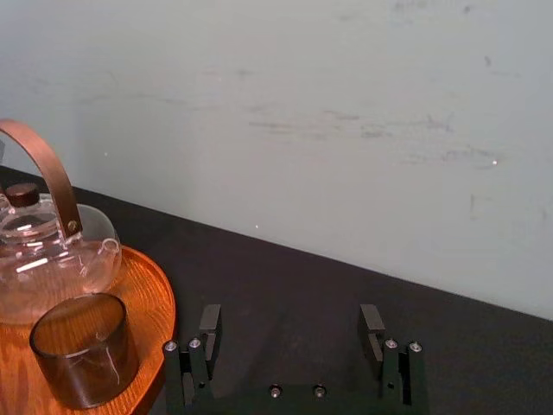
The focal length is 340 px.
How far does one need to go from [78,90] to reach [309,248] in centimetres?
45.0

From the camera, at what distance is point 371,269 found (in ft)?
1.427

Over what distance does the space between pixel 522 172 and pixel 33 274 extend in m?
0.469

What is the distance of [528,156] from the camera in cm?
31.6

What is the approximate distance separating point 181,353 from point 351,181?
0.300 meters

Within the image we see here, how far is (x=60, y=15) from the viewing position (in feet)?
1.627

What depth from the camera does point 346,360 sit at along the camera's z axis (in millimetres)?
311

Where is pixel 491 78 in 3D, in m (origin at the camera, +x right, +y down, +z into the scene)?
(0.192, -0.121, 0.304)

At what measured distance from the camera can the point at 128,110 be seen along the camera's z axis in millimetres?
513

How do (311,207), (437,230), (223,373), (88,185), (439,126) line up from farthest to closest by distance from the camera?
(88,185) → (311,207) → (437,230) → (439,126) → (223,373)

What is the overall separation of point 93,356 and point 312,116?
1.024ft

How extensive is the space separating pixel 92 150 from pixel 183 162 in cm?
20.7

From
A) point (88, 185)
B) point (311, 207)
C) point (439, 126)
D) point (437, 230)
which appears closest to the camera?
point (439, 126)

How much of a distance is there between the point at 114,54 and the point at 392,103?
15.45 inches

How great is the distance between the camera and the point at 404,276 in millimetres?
419

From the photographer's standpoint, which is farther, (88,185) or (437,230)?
(88,185)

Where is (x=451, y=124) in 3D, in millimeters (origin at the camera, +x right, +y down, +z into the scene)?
(170, -87, 333)

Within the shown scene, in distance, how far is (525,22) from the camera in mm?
279

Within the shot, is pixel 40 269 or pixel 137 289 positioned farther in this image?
pixel 137 289

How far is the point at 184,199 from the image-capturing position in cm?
53.4

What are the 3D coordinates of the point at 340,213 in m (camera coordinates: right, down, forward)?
(0.078, 0.000, 0.424)

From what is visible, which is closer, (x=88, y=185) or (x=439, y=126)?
(x=439, y=126)

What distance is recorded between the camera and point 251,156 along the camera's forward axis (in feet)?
1.469
